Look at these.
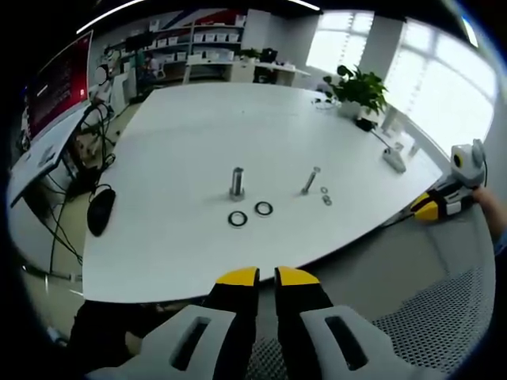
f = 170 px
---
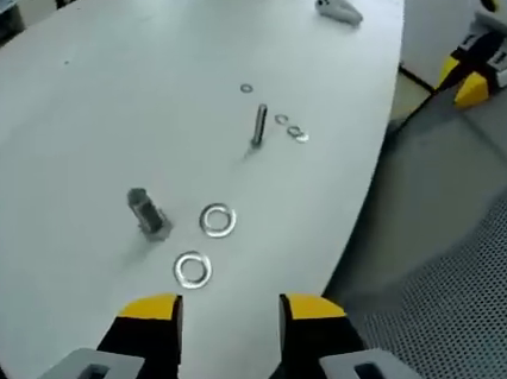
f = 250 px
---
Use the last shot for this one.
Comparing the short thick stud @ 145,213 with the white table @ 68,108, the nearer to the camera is the short thick stud.
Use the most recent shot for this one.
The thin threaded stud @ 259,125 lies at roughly twenty-seven centimetres from the camera.
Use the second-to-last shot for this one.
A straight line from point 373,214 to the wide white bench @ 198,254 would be forty-one centimetres long.
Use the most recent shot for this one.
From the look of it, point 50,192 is twenty-four centimetres from the camera.
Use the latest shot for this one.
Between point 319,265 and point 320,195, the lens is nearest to point 319,265.
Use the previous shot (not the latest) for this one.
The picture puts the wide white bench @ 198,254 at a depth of twenty-four centimetres.
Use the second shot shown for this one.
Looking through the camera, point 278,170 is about twenty-nine centimetres away.
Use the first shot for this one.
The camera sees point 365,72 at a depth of two hundred twenty-two centimetres.
